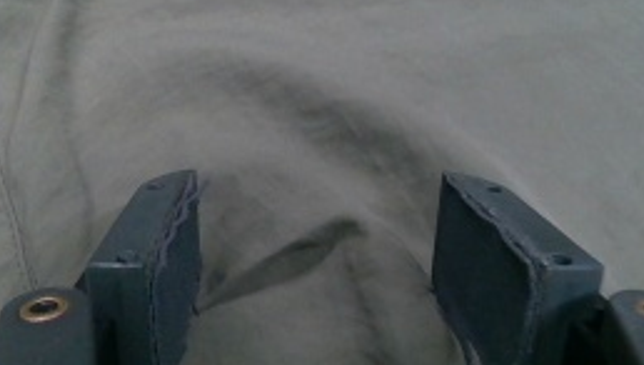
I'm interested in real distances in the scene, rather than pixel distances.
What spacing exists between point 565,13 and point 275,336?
0.13 meters

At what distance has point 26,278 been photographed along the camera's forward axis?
0.09 m

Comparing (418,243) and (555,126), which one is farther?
(555,126)

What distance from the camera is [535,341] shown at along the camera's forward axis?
76 mm

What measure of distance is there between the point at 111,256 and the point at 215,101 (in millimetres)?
70

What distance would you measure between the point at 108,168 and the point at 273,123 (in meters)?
0.04

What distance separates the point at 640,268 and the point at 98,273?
0.434 ft

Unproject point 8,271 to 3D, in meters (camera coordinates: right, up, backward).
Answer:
(-0.055, -0.016, -0.091)

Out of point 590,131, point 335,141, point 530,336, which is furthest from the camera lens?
point 590,131

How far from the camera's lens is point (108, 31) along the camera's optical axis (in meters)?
0.14

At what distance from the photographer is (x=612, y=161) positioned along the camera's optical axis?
6.19 inches

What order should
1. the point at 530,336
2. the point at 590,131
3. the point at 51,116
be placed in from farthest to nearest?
the point at 590,131 > the point at 51,116 > the point at 530,336

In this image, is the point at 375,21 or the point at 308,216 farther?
the point at 375,21

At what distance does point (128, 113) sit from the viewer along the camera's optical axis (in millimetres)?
125

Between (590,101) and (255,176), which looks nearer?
(255,176)

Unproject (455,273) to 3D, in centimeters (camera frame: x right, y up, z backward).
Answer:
(2.4, -1.6, -9.9)

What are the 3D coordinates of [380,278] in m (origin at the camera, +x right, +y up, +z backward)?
(0.012, -0.021, -0.118)

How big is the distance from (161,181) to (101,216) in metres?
0.02

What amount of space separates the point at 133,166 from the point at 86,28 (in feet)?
0.14

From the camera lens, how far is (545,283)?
0.244 feet

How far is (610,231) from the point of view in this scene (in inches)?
5.77

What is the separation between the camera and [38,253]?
0.10m

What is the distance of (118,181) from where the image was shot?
0.11m
